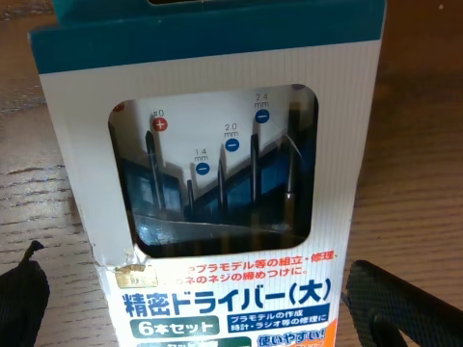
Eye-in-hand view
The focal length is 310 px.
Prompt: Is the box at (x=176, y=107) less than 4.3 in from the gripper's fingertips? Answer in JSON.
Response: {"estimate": true}

